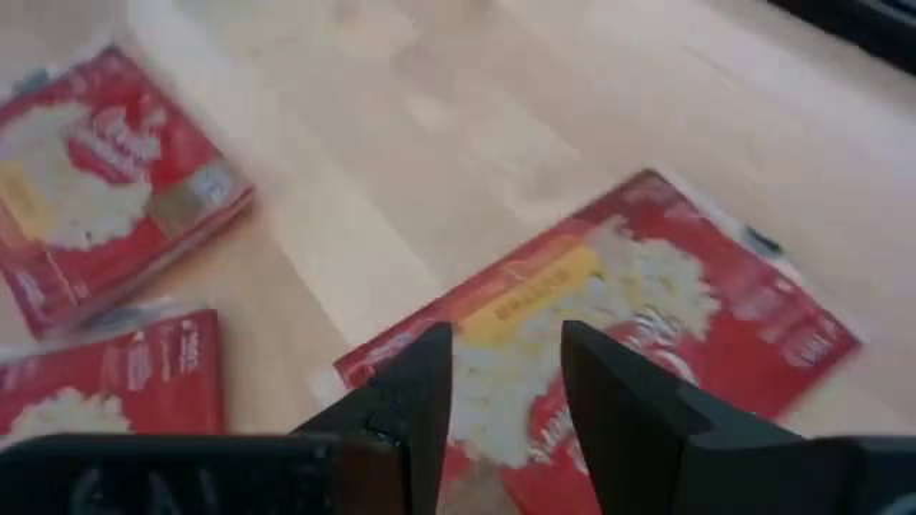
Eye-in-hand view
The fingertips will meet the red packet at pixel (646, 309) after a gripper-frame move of 58mm to the right, 22mm down and 58mm forward.
